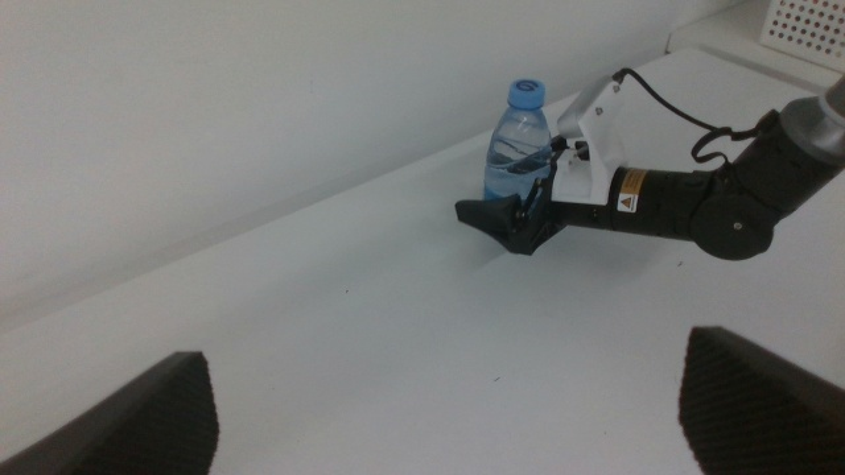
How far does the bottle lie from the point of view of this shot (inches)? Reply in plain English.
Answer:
Depth: 21.7 inches.
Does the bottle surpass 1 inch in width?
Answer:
yes
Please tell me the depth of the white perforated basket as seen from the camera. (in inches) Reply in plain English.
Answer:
Looks like 35.9 inches.
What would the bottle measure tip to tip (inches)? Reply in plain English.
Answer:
4.2 inches or so.
